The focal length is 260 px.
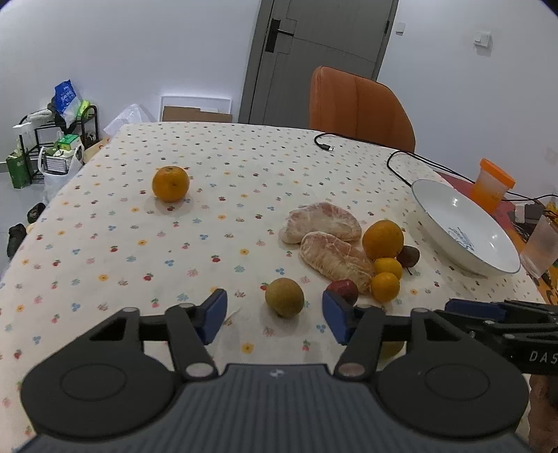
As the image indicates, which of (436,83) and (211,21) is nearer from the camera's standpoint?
(436,83)

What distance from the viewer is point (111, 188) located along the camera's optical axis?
0.249m

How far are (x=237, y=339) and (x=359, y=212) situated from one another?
0.219m

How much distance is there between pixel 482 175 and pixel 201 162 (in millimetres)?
581

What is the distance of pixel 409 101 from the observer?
1244 mm

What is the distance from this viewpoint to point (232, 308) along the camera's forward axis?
0.571 feet

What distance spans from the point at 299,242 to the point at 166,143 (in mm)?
271

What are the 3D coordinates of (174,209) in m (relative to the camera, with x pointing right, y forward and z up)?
(-0.101, 0.244, 0.024)

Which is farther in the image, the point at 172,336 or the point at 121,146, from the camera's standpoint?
the point at 121,146

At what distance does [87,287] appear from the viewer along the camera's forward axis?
6.04 inches

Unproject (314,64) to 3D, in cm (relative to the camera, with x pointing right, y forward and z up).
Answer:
(25.1, 141.6, 109.4)

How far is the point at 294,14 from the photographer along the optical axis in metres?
1.170

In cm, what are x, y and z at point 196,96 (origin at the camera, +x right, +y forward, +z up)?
(-50.6, 144.2, 87.5)

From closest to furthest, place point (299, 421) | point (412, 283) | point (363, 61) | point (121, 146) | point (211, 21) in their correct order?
point (299, 421), point (412, 283), point (121, 146), point (211, 21), point (363, 61)

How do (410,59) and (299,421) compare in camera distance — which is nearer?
(299,421)

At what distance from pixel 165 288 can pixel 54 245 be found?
0.123m

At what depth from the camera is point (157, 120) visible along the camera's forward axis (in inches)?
57.41

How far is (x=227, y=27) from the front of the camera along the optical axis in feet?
3.879

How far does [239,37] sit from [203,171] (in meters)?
1.460

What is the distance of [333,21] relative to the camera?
1.222 meters

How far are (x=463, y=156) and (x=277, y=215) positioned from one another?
1139 millimetres

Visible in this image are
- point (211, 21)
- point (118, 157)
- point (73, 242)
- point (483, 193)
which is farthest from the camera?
point (211, 21)

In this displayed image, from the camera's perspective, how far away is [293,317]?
0.179 meters
